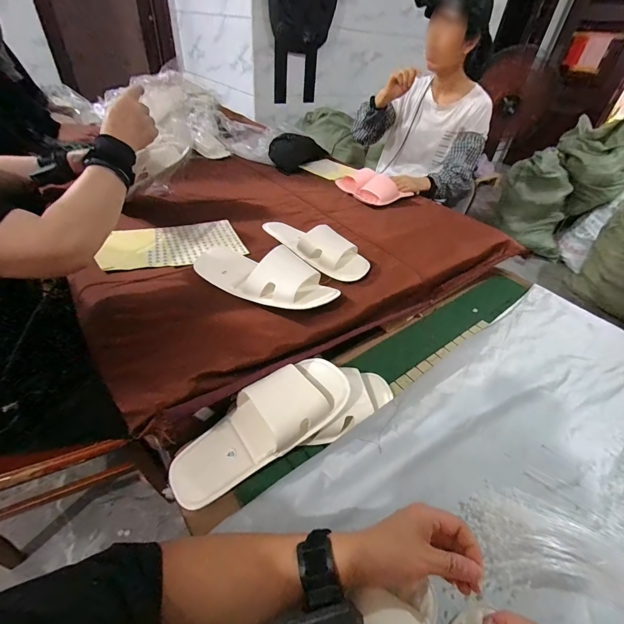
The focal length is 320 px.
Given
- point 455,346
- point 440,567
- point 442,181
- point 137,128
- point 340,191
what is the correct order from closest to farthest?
point 440,567 → point 137,128 → point 455,346 → point 340,191 → point 442,181

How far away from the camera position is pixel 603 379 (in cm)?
64.2

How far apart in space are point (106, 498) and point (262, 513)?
89.9cm

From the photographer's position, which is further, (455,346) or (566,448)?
(455,346)

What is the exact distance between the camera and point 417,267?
0.761m

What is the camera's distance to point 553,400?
1.949 ft

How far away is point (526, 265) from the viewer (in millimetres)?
2239

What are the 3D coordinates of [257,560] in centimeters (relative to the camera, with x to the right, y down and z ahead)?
(-5.6, 25.4, 33.1)

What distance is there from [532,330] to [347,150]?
76.63 inches

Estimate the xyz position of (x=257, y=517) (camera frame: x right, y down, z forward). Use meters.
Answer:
(-0.069, 0.263, 0.413)

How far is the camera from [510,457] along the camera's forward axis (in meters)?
0.506

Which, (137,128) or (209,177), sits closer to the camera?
(137,128)

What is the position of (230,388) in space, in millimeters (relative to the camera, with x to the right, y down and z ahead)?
(-112, 105, 447)

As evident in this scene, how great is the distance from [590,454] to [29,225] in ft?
3.015

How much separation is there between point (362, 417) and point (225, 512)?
22.9 centimetres

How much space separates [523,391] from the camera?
604 mm

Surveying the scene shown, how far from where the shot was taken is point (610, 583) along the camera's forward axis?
0.389 metres

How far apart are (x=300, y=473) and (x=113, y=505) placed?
0.905m

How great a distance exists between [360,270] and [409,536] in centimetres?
45.5

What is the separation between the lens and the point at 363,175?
981 mm

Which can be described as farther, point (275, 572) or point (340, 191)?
point (340, 191)

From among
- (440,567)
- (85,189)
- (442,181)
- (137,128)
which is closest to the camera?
(440,567)

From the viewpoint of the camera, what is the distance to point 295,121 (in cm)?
242.1
